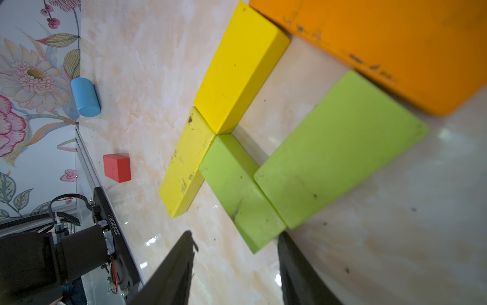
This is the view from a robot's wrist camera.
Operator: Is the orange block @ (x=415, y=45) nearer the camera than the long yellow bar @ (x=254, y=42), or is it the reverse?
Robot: the orange block
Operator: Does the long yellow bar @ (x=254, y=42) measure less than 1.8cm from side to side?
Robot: no
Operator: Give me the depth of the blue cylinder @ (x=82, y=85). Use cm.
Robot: 28cm
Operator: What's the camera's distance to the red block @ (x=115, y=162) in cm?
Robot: 22cm
